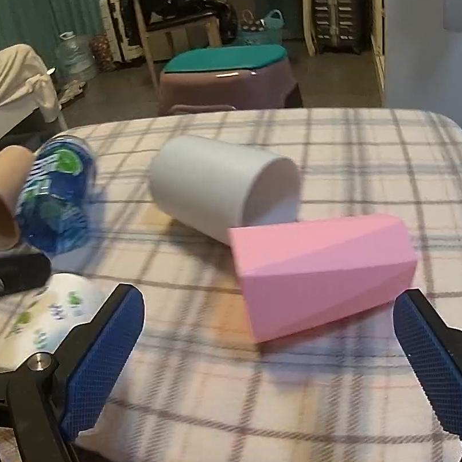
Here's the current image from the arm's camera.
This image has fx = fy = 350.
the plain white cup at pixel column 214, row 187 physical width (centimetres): 6.4
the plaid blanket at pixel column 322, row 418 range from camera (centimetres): 15.3
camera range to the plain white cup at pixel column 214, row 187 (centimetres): 22.1
